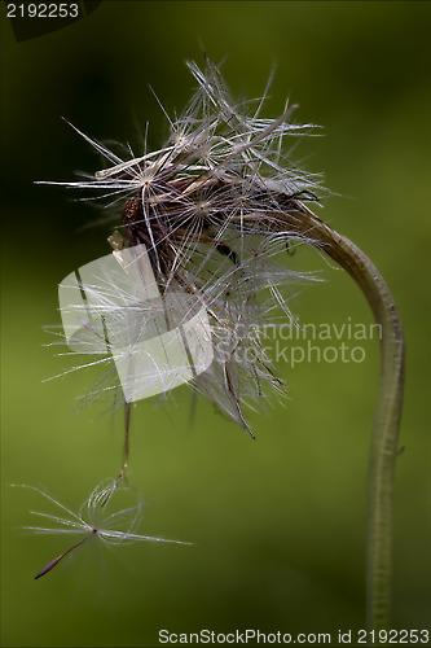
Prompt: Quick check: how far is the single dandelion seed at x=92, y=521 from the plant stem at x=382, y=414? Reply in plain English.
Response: I'd say 29 mm.

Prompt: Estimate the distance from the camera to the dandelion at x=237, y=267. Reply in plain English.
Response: The dandelion at x=237, y=267 sits about 97 mm away.

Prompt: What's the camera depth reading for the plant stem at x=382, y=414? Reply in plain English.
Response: Approximately 91 mm.

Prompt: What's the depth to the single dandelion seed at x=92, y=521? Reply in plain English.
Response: It's 100 mm away.

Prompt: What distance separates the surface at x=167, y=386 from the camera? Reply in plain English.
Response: 99 mm, roughly.

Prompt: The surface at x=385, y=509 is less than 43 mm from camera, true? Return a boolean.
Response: false

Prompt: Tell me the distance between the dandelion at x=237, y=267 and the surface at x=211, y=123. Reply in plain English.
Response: Approximately 14 mm.

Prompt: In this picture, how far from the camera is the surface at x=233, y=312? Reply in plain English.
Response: Roughly 99 mm.

